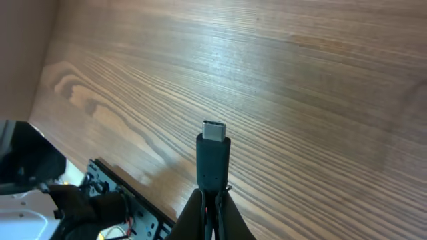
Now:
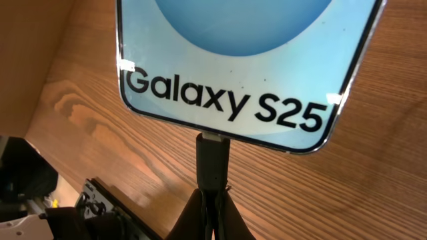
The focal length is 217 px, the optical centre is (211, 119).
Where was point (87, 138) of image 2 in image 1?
[88, 119]
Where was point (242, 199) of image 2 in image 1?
[244, 174]
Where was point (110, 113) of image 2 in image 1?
[109, 92]
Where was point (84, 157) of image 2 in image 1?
[86, 138]
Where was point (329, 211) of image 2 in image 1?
[333, 185]
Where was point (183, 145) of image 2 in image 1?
[184, 123]
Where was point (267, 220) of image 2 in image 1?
[270, 195]
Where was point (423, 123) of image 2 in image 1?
out of view
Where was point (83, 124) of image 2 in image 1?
[83, 105]
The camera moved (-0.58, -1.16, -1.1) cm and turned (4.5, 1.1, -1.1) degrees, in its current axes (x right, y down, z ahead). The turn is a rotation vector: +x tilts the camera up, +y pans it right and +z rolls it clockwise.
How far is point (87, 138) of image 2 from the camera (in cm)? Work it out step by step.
In image 1: (88, 119)
Lens distortion: small
Corrected for the turn = (88, 119) rotated by (-4.5, -1.1, 1.1) degrees = (82, 134)
Shift in x = 82 - 87 = -5 px, too small to triangulate
Depth: about 54.4 cm
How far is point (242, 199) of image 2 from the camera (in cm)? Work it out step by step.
In image 1: (244, 174)
Lens distortion: small
Corrected for the turn = (244, 174) rotated by (-4.5, -1.1, 1.1) degrees = (239, 193)
Shift in y = 193 - 199 = -6 px, too small to triangulate
Depth: about 33.6 cm
